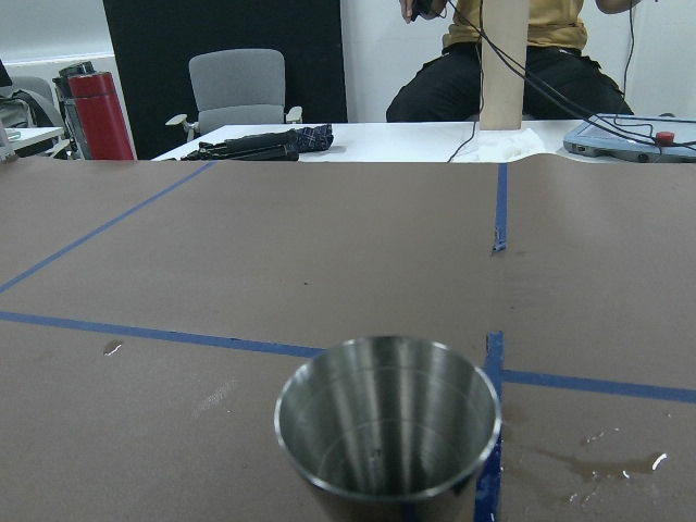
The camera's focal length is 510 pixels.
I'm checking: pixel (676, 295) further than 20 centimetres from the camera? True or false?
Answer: true
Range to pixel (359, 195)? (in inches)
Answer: Depth: 22.3 inches.
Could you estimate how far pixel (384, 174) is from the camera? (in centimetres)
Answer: Roughly 62.4 centimetres from the viewpoint.
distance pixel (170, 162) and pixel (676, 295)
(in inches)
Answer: About 26.1 inches apart.
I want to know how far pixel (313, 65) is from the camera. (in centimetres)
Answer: 231.4 centimetres from the camera.
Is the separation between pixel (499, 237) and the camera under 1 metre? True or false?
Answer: true
